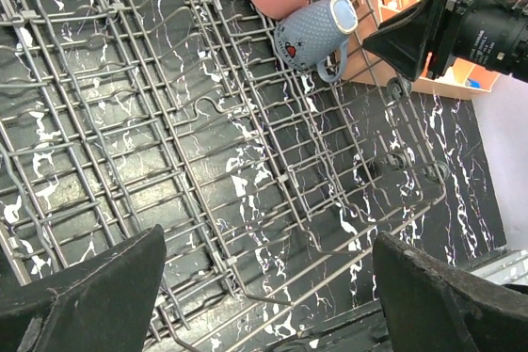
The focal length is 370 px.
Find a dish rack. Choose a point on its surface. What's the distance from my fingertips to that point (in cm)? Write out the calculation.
Where the fingertips would meet: pixel (267, 237), depth ≈ 14.9 cm
Dish rack: pixel (139, 105), depth ≈ 38.0 cm
Ahead = object depth − fingertip depth = 38.0 − 14.9 = 23.1 cm
Right of the fingertips ≈ -13.5 cm
Down from the fingertips ≈ -10.6 cm
Distance = √(ahead² + right² + down²) = √(23.1² + (-13.5)² + (-10.6)²) = 28.8 cm
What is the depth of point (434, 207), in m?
0.595
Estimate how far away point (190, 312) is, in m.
0.372
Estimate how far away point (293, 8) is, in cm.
45.4
